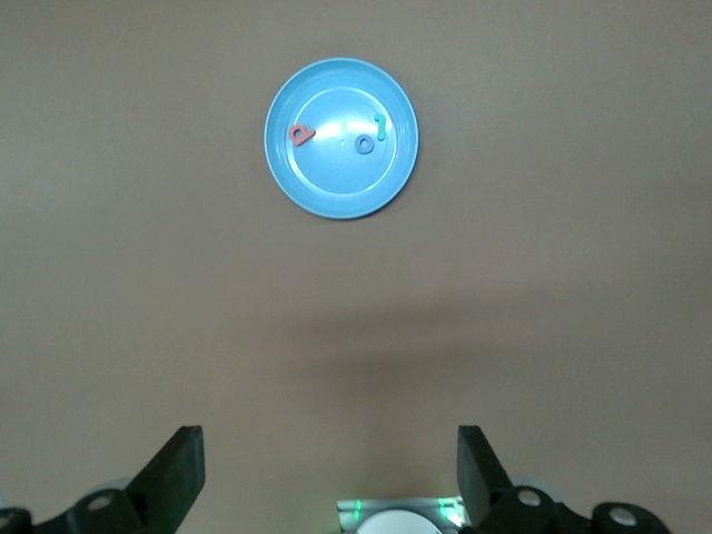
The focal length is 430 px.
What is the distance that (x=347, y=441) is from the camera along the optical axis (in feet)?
2.13

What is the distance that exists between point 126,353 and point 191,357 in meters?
0.10

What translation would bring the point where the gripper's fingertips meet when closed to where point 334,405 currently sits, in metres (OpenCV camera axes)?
(-0.027, 0.137, 0.477)

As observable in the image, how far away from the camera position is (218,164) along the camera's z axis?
0.59 meters

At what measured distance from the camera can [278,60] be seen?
22.07 inches

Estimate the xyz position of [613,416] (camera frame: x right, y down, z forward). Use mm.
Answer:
(362, 206, 609)

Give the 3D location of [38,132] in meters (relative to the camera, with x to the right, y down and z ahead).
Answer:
(-0.454, -0.197, 0.605)

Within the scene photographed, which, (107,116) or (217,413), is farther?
(217,413)

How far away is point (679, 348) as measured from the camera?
0.58 meters

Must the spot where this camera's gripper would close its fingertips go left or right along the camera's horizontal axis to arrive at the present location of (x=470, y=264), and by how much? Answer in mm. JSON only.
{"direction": "right", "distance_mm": 161}

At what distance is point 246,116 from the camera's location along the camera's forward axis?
0.58 metres

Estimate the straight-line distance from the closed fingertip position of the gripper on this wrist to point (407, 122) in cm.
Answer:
46.0

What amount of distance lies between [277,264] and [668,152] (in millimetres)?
531

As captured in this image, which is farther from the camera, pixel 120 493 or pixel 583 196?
pixel 583 196

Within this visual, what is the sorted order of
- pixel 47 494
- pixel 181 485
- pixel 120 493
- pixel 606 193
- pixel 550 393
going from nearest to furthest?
1. pixel 120 493
2. pixel 181 485
3. pixel 606 193
4. pixel 550 393
5. pixel 47 494

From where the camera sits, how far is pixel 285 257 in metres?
0.61

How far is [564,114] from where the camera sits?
0.54 m

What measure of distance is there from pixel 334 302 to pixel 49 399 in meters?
0.49

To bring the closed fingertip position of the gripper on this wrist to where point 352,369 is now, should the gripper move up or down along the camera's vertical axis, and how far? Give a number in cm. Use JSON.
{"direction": "down", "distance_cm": 8.0}

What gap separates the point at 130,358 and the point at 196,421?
0.14 m

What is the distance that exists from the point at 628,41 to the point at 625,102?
2.80 inches

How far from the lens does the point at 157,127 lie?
23.19 inches

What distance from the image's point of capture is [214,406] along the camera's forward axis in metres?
0.66

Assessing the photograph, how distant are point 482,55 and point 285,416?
571 mm

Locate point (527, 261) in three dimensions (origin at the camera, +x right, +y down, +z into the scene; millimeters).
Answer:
(227, -13, 580)

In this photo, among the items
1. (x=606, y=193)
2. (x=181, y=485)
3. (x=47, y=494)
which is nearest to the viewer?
(x=181, y=485)

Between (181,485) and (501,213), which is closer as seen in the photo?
(181,485)
